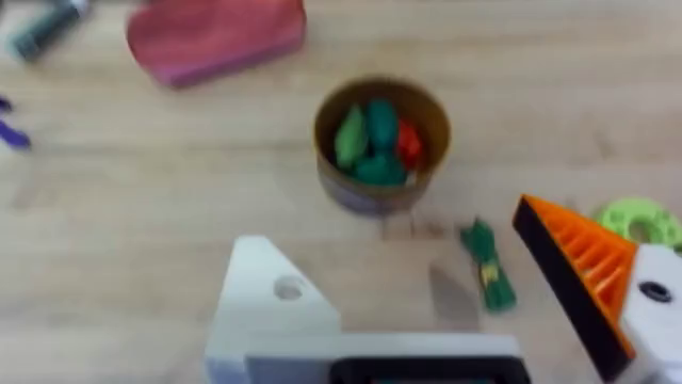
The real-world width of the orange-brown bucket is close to 140 mm.
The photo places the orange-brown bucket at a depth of 413 mm.
